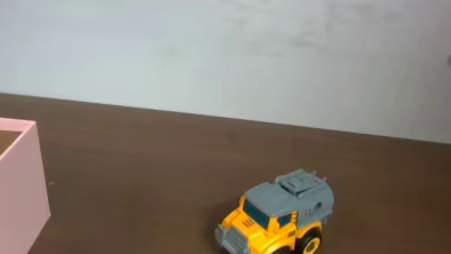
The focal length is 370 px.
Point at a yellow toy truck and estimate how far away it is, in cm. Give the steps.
Position in the image: (269, 231)
Edges: (227, 250), (332, 195)
Size in the image = √((332 − 227)² + (250 − 195)²) = 119 px
Physical size ≈ 10.3 cm
Depth = focal length × physical size / size in the image = 370 × 10.3 / 119 = 32.0 cm
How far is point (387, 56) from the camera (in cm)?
56.3
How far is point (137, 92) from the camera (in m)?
0.620
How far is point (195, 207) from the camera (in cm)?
40.5
